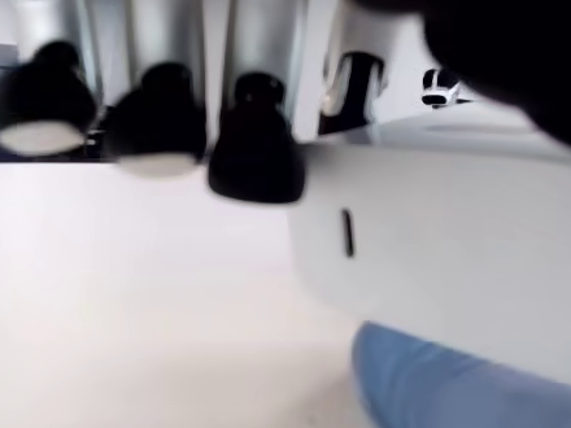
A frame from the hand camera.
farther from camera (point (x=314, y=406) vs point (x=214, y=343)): Point (x=214, y=343).
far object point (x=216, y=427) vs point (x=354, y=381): Point (x=354, y=381).
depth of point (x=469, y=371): 14.5 centimetres.
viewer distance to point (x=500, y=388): 13.7 centimetres.
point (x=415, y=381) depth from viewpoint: 14.0 centimetres.
